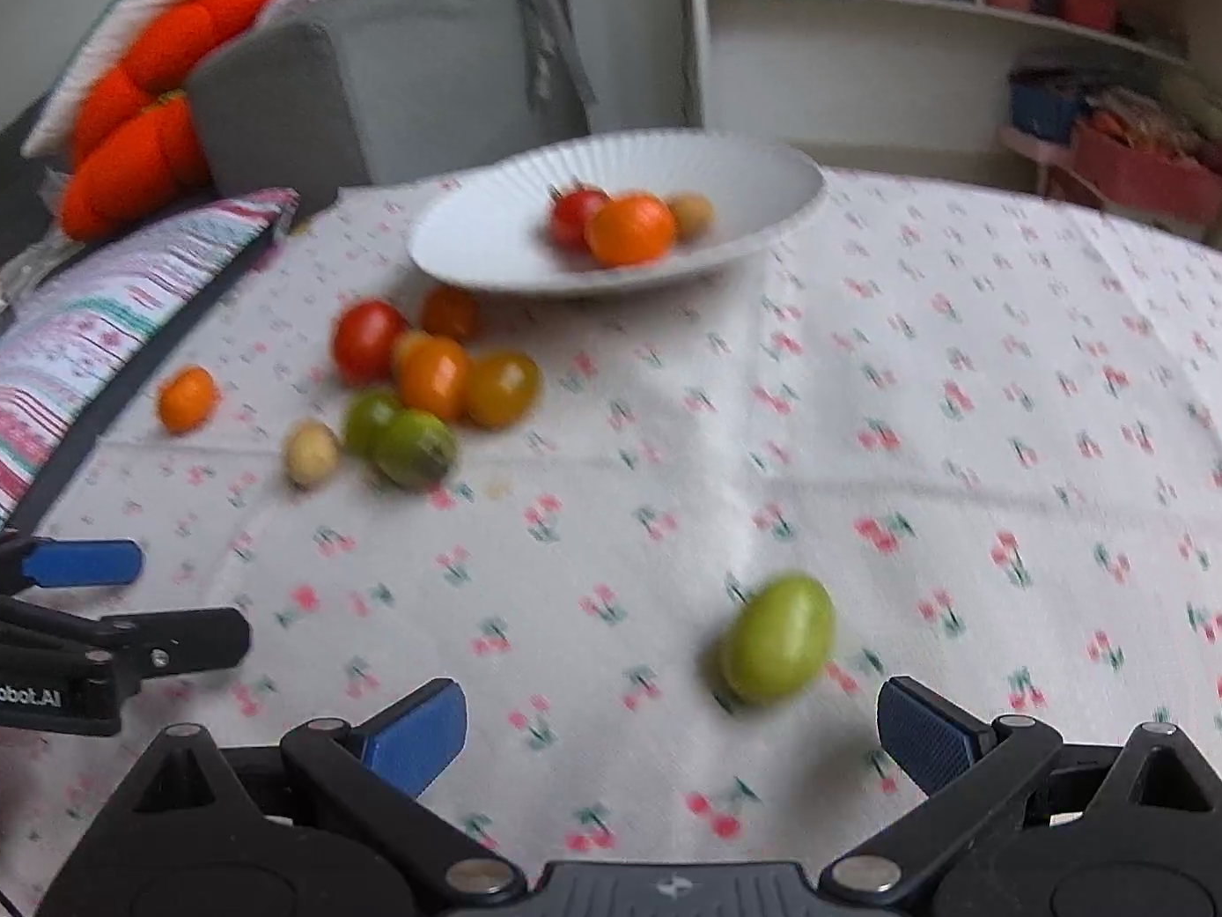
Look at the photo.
Operator: Confirm or deny: the single green fruit is wider than 7 cm. (Y/N)
Robot: N
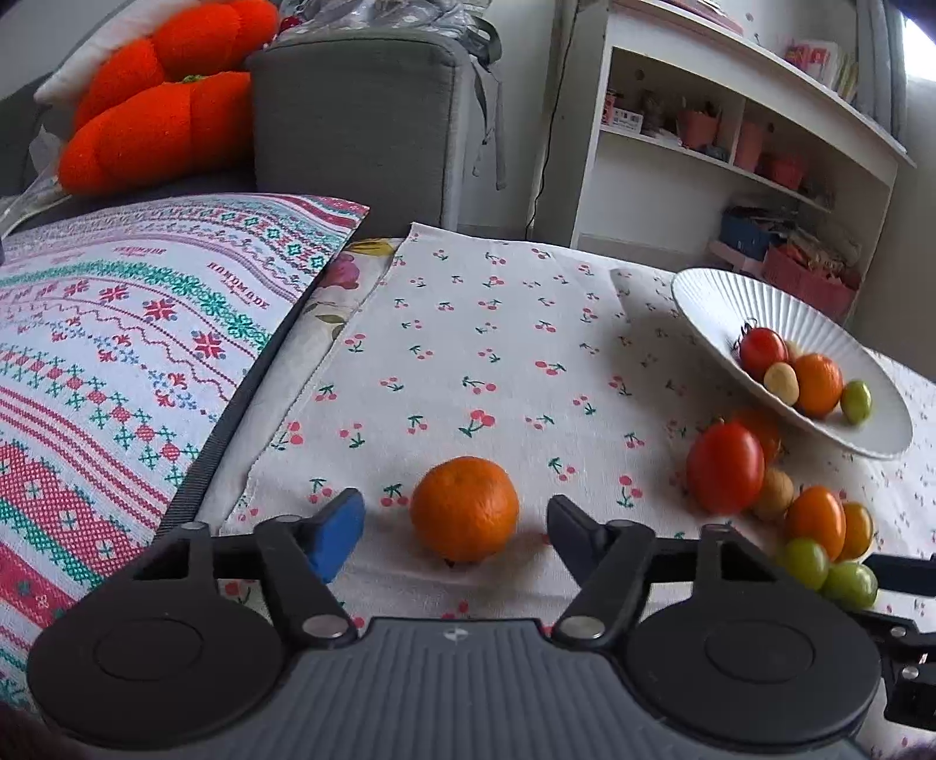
Operator: Confirm or deny: the mandarin is wider than 9 cm. (Y/N)
Robot: N
